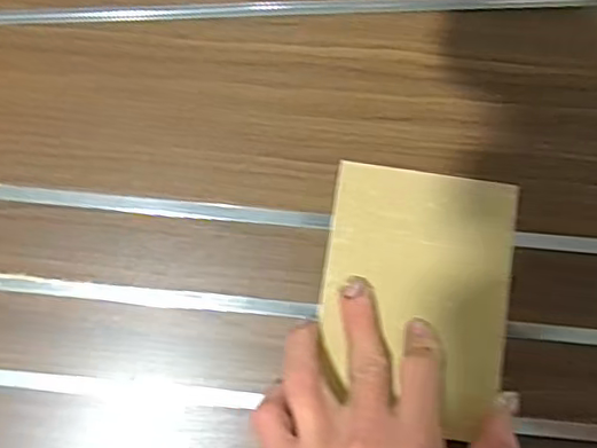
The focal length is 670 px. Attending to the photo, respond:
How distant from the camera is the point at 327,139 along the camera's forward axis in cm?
38.7

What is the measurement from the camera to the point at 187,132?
385mm

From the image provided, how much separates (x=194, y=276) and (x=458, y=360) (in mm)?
149

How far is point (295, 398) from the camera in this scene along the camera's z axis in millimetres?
315

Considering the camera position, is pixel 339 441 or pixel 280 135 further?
pixel 280 135

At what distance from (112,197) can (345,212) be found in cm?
13.0

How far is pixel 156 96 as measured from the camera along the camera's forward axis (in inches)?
15.24

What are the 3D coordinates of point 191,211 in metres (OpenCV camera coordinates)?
(-0.060, -0.007, 0.378)

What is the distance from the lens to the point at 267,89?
15.37 inches

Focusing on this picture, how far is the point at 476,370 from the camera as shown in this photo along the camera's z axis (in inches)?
13.86

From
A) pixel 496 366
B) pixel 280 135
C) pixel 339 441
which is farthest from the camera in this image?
pixel 280 135

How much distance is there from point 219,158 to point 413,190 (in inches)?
4.35

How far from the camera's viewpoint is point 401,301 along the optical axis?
1.186 feet

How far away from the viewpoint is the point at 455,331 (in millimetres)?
358

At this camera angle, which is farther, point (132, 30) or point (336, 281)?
point (132, 30)

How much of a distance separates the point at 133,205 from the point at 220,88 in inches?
3.31

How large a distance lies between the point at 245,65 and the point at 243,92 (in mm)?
16

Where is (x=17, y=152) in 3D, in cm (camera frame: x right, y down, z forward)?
(-16.0, -4.0, 38.1)

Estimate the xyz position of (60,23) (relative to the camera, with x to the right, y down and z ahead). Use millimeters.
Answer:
(-141, -119, 397)

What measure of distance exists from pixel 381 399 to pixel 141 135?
0.642 ft

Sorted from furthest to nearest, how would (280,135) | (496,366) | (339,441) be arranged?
(280,135) → (496,366) → (339,441)

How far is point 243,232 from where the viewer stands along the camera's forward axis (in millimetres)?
378

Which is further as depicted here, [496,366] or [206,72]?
[206,72]
